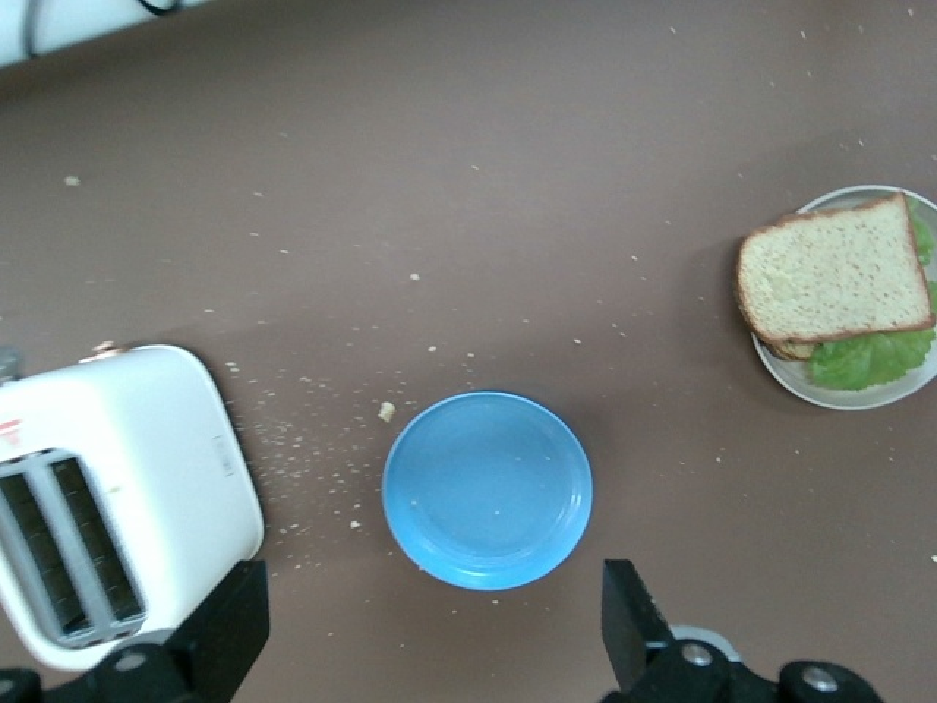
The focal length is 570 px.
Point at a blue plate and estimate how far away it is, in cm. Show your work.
Location: (486, 475)
Endpoints: (394, 444), (579, 536)
Apparent size = √((579 - 394)² + (536 - 444)²) = 207 px
Real size ≈ 19.6 cm
Depth = focal length · real size / apparent size = 570 · 19.6 / 207 = 54.0 cm
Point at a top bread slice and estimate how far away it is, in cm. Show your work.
Location: (824, 274)
Endpoints: (815, 213), (842, 338)
Apparent size = √((842 - 815)² + (338 - 213)²) = 128 px
Real size ≈ 10.6 cm
Depth = focal length · real size / apparent size = 570 · 10.6 / 128 = 47.2 cm
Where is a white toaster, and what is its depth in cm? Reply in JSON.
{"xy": [132, 511], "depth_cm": 39.8}
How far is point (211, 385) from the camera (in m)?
0.531
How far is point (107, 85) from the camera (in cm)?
50.9
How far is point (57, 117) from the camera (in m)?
0.514
